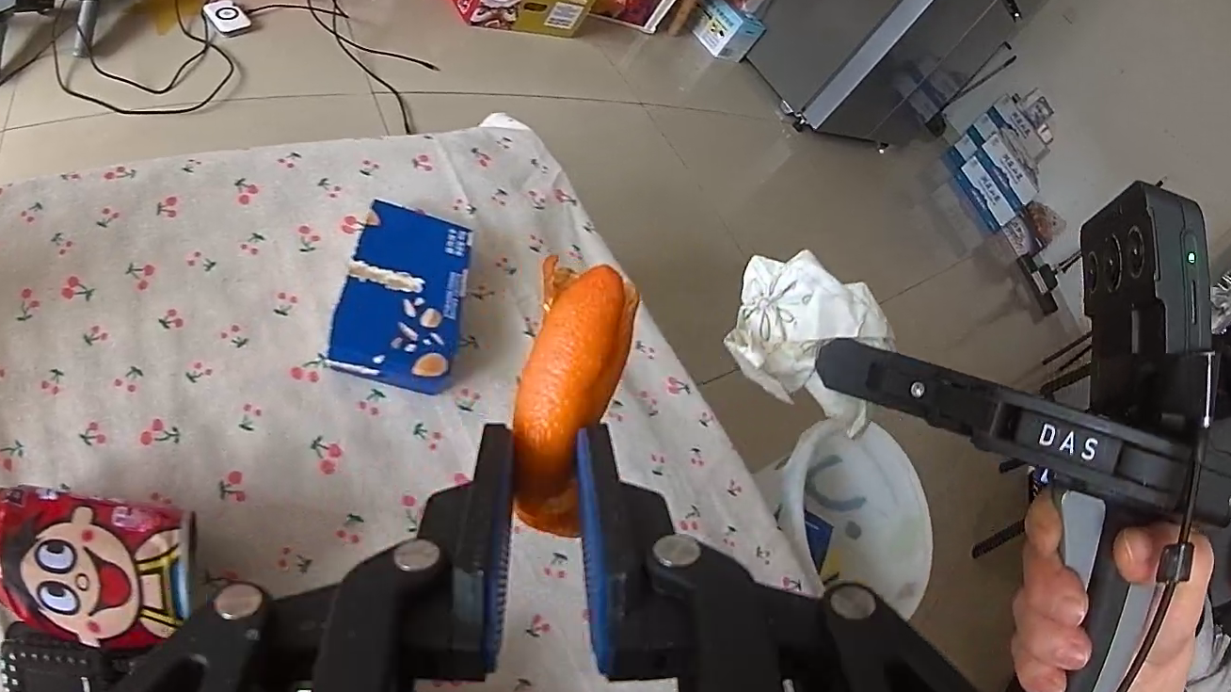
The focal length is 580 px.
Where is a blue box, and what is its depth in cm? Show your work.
Location: (404, 299)
Edge pixels: (345, 280), (462, 316)
Size in pixels = √((462 − 345)² + (316 − 280)²) = 122 px
True size ≈ 5.9 cm
Distance from the camera = focal length × true size / size in pixels = 580 × 5.9 / 122 = 28.0 cm
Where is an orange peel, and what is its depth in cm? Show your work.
Location: (573, 356)
Edge pixels: (516, 386), (608, 405)
Size in pixels = √((608 − 516)² + (405 − 386)²) = 94 px
True size ≈ 2.0 cm
Distance from the camera = focal length × true size / size in pixels = 580 × 2.0 / 94 = 12.3 cm
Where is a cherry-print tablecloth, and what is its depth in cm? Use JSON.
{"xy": [145, 346], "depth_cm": 22.0}
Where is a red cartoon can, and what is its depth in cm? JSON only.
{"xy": [88, 568], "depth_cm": 13.0}
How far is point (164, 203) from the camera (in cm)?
25.7
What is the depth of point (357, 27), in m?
0.92
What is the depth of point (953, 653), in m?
0.74
